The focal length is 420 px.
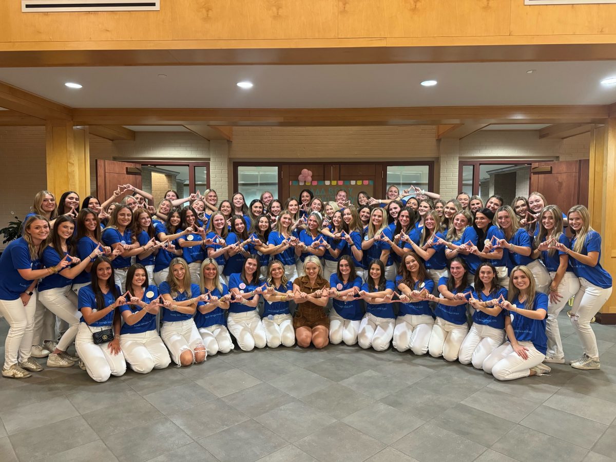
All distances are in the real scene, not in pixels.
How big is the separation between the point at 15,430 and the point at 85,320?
112cm

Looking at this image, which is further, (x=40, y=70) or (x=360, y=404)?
(x=40, y=70)

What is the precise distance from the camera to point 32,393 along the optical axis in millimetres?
3717

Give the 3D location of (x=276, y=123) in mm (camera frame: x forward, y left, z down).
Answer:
(6246, 463, -1604)

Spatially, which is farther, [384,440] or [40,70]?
[40,70]

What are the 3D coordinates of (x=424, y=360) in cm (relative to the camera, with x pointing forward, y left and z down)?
(448, -124, 139)

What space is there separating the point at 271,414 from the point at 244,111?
4258 millimetres

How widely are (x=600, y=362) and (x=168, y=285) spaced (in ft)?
15.2

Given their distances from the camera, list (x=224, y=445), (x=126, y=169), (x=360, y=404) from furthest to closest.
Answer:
(x=126, y=169) → (x=360, y=404) → (x=224, y=445)

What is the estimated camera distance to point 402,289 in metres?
4.72

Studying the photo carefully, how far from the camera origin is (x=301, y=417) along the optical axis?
3.26 meters

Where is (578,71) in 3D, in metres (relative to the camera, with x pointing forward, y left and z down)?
(4.35, -2.81, -1.66)

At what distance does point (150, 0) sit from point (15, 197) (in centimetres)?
739

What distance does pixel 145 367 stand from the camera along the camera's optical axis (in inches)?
161

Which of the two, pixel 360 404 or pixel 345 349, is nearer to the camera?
pixel 360 404

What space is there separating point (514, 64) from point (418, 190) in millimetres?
2631

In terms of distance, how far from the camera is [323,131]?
29.3ft

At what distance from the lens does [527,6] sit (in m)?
3.46

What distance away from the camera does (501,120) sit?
19.7 ft

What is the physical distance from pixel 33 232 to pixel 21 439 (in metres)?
1.80

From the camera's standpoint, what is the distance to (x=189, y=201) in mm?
6480

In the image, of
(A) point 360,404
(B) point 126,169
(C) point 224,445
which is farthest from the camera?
(B) point 126,169

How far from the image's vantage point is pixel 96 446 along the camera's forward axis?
288 centimetres
